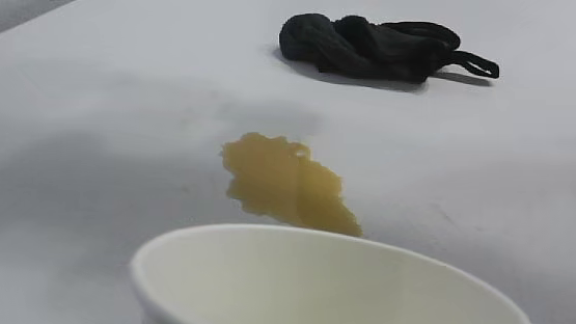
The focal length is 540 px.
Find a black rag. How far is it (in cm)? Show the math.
Position in the image: (407, 51)
Opposite edges: (279, 40), (480, 57)
Size in the image = √((480 − 279)² + (57 − 40)²) = 202 px
Physical size ≈ 13.7 cm
Depth = focal length × physical size ÷ size in the image = 540 × 13.7 ÷ 202 = 36.6 cm
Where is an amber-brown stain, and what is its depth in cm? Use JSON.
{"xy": [277, 182], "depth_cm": 26.1}
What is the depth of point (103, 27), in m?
0.382
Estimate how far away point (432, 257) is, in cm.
23.1
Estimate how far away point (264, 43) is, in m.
0.391
